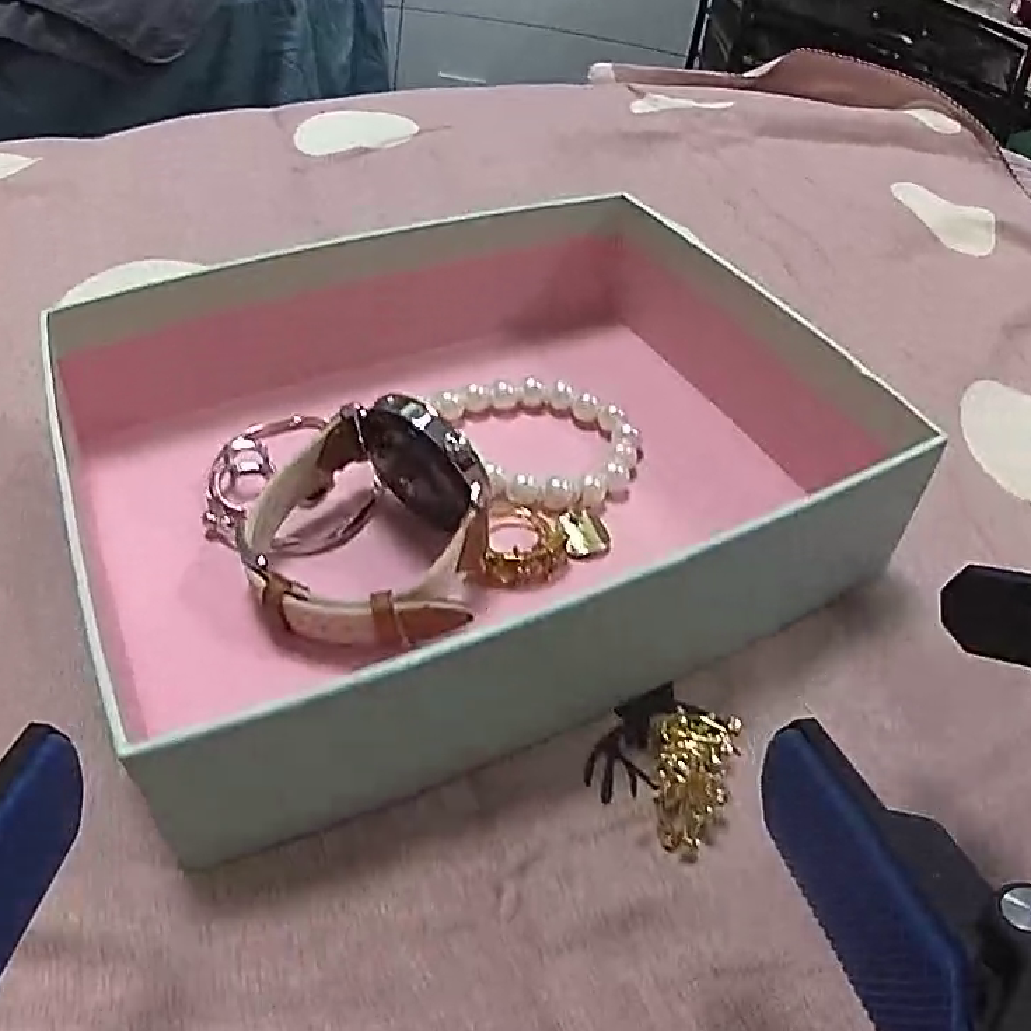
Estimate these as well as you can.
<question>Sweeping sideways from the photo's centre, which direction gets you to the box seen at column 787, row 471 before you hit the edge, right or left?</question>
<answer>Right.</answer>
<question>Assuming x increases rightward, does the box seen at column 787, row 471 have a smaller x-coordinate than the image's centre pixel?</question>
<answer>No.</answer>
